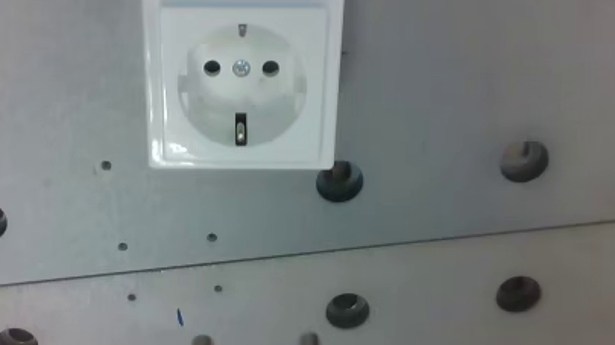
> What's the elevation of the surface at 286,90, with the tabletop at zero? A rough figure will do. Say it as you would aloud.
Four centimetres
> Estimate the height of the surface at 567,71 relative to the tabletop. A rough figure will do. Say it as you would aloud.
Zero centimetres
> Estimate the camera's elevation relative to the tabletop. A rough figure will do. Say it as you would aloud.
Thirty-two centimetres
